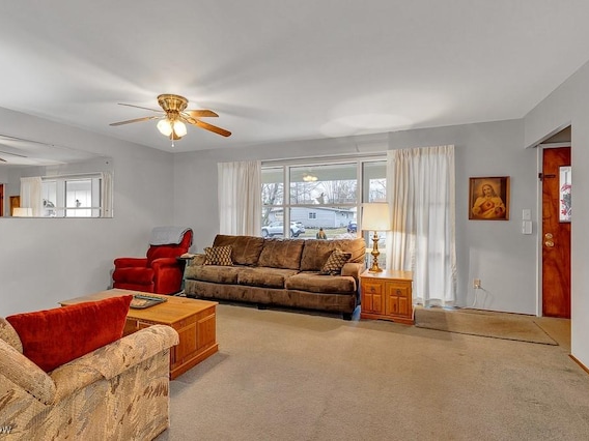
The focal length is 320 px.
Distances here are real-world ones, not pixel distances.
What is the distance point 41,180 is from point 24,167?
9.9 inches

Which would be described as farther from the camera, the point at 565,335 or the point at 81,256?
the point at 81,256

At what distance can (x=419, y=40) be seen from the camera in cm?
237

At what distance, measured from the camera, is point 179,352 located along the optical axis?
8.36 ft

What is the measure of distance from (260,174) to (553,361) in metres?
4.44

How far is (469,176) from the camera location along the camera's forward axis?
447cm

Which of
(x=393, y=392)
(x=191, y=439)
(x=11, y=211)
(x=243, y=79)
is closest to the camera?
(x=191, y=439)

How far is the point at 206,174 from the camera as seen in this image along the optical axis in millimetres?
6056

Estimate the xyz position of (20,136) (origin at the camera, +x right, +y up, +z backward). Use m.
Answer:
(-3.36, 1.03, -3.87)

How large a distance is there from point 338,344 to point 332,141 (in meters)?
3.23

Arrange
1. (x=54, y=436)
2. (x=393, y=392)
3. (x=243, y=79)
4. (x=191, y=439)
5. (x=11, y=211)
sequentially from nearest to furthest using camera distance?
1. (x=54, y=436)
2. (x=191, y=439)
3. (x=393, y=392)
4. (x=243, y=79)
5. (x=11, y=211)

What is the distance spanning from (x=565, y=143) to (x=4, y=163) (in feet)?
22.1

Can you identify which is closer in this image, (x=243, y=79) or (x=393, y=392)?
(x=393, y=392)

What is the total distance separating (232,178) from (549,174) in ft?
15.0

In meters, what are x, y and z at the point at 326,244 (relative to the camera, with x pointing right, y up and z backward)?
(0.46, -0.36, -4.77)

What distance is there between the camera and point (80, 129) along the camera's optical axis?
180 inches

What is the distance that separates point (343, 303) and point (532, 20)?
3045 mm

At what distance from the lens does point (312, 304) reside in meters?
4.07

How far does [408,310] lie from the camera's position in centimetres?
377

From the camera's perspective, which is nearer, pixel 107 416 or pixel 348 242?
pixel 107 416

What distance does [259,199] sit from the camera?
561 cm

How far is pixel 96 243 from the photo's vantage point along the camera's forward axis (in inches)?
189

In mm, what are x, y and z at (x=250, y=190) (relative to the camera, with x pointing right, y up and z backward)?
(-775, 518, -5649)
